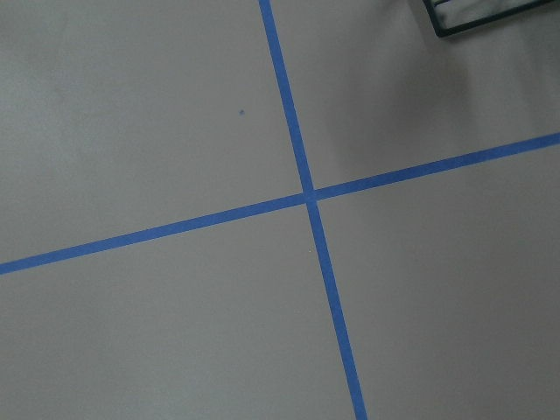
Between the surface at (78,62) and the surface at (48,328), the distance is two hundred sixty millimetres.
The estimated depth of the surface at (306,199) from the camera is three hundred seventy-four millimetres.
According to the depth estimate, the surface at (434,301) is three hundred sixty-two millimetres from the camera.
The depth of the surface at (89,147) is three hundred ninety-three millimetres.
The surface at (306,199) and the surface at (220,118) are one hundred twelve millimetres apart.
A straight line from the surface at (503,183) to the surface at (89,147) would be three hundred eighty-five millimetres long.
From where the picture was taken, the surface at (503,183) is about three hundred sixty millimetres away.
